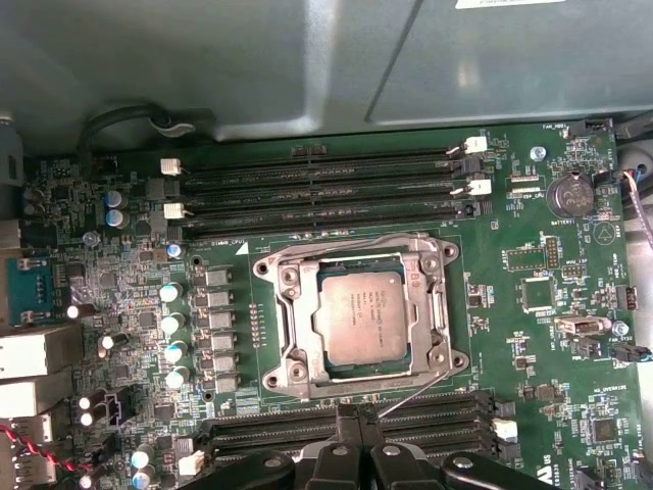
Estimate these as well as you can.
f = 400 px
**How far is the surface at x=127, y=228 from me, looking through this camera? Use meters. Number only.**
0.197

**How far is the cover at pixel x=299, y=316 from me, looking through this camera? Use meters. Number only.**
0.194

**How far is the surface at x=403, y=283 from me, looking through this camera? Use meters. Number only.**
0.198

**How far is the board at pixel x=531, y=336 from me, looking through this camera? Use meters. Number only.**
0.207

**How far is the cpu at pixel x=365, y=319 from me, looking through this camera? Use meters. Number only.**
0.194

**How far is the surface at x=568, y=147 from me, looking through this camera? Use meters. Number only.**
0.211

